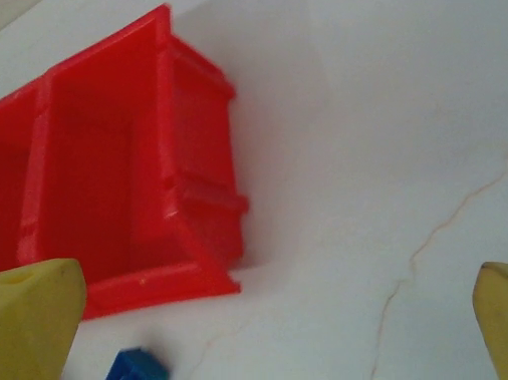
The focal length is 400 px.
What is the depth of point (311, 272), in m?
0.234
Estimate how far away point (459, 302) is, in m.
0.194
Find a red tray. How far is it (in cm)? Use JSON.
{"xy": [98, 164], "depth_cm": 30.2}
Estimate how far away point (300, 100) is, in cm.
27.4
